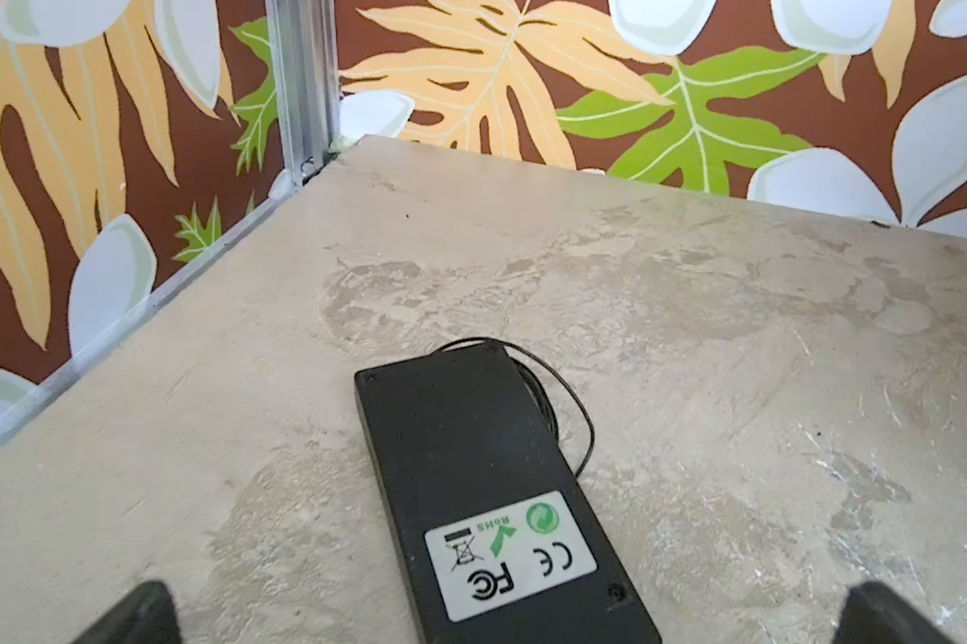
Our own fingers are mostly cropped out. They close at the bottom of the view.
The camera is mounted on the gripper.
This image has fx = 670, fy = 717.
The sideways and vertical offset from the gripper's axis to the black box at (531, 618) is 6 millimetres right and 99 millimetres down.
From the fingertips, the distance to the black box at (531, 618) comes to 122 millimetres.
